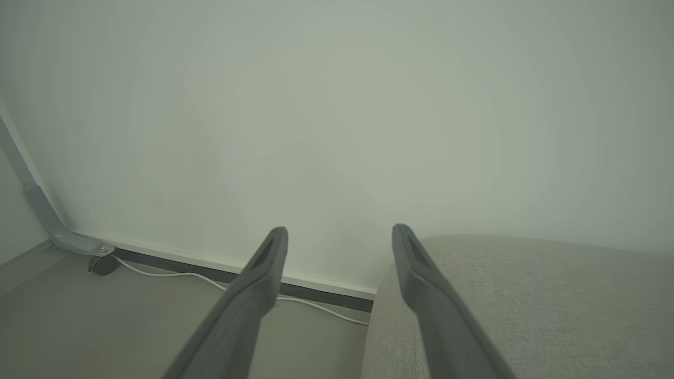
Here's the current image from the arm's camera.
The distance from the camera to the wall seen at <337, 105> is 0.420m.
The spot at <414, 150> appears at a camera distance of 0.429m.
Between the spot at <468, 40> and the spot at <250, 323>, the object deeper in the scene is the spot at <468, 40>.
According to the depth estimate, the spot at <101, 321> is 0.589m from the camera.
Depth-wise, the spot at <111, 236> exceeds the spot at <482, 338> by 0.689m.
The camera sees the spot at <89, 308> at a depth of 0.619m.
